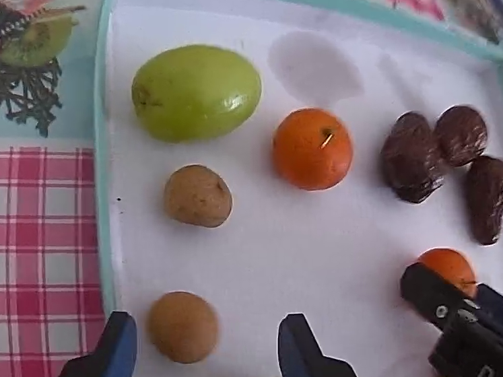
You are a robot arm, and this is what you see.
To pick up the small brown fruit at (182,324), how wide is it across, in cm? 2.5 cm.
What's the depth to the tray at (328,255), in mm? 183 mm.
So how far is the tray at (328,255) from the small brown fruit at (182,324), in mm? 81 mm.
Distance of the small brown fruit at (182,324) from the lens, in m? 0.138 m.
